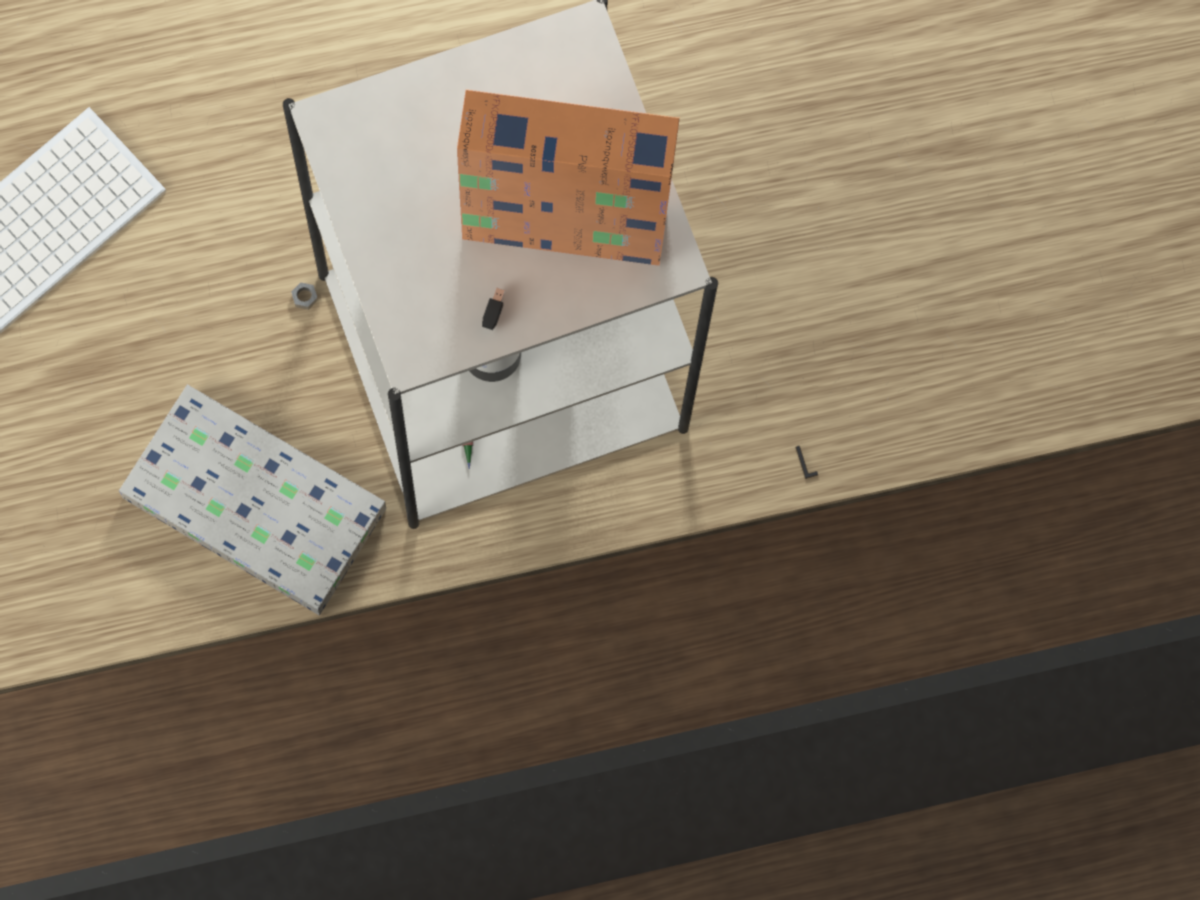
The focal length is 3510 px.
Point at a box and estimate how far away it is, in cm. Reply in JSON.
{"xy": [565, 176], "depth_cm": 306.3}
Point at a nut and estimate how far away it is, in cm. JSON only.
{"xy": [302, 288], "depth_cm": 390.0}
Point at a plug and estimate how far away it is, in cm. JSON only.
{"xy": [493, 310], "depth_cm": 327.3}
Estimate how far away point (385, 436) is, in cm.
386.3
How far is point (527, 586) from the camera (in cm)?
445.2
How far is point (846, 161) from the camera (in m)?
3.956
